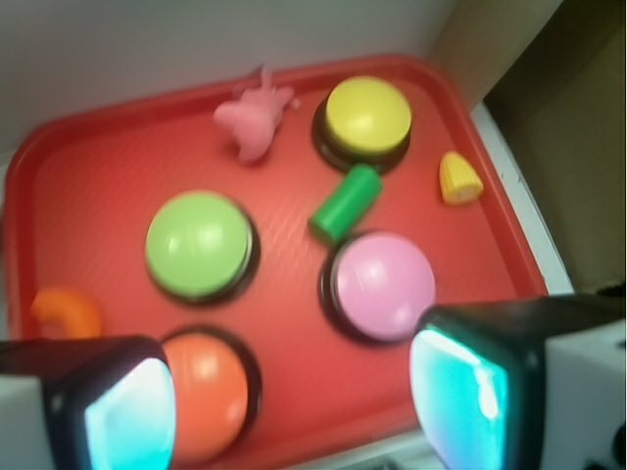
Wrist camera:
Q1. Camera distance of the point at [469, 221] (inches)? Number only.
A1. 10.9

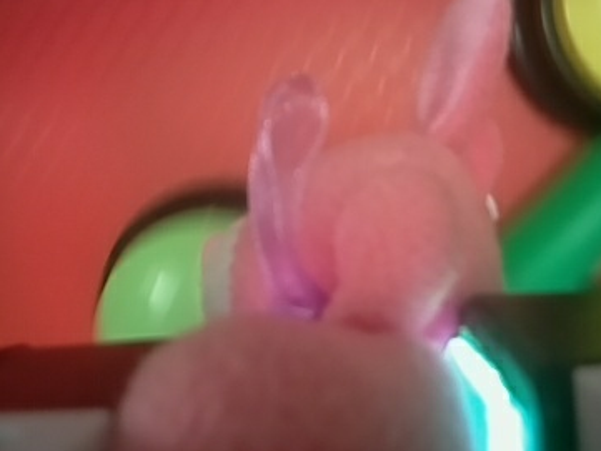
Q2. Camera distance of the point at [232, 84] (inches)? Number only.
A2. 7.3

